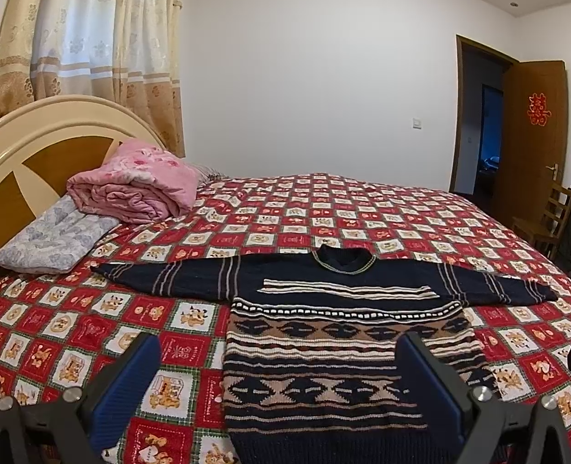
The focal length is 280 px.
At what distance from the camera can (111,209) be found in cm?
89.0

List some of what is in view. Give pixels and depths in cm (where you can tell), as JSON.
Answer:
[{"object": "wooden chair", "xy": [550, 217]}, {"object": "small dark navy knit sweater", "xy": [330, 354], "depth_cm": 39.5}, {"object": "open door", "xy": [531, 125]}, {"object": "grey pillow", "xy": [56, 235], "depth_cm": 70.0}, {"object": "folded pink quilt", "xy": [133, 189], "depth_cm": 90.1}, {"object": "red checked cartoon bedspread", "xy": [330, 217], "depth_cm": 101.4}]

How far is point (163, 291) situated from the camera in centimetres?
53.4

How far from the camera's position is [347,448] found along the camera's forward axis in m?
0.253

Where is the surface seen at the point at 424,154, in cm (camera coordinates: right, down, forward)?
(130.1, -74.2, 232.9)

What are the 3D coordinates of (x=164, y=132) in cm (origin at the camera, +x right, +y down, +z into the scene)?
(-79.9, -67.5, 166.0)

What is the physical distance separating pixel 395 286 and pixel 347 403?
1.111 feet

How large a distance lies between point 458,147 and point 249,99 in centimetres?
201.0

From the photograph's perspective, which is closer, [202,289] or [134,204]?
[202,289]

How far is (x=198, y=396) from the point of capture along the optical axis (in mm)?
323

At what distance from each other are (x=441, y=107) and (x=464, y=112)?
193.5 centimetres

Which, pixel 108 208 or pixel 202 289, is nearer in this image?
pixel 202 289

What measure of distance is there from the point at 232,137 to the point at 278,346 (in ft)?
6.871

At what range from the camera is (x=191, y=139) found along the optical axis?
217.7 cm

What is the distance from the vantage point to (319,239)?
0.815 m

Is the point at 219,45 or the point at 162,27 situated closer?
the point at 162,27

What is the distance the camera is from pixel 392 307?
516 mm

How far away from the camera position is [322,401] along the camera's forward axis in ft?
1.022
